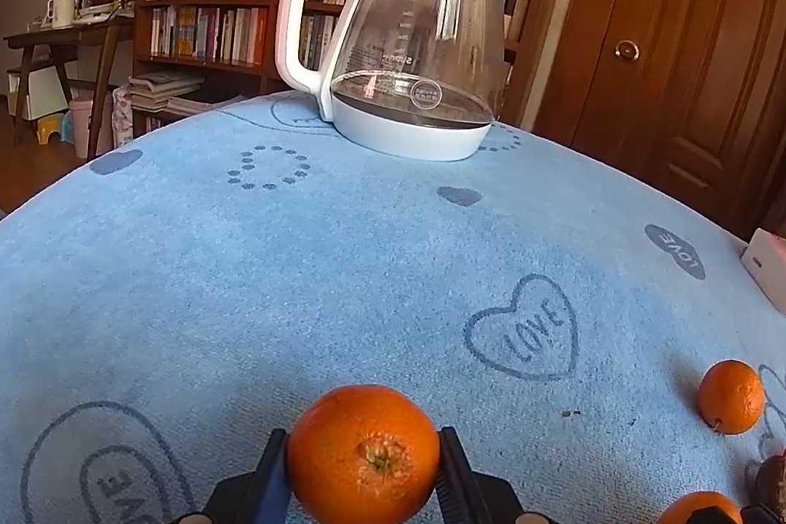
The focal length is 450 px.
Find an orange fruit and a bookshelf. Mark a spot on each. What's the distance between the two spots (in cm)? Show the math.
Orange fruit: at (361, 450), depth: about 9.8 cm
Bookshelf: at (257, 77), depth: about 147.5 cm
Gap in the image plane: about 105.1 cm
Depth gap = 147.5 - 9.8 = 137.7 cm
Total distance = sqrt(gap in the image plane^2 + depth gap^2) = sqrt(105.1^2 + 137.7^2) = 173.2 cm
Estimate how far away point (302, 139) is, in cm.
32.1
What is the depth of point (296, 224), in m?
0.24
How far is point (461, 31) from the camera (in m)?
0.30
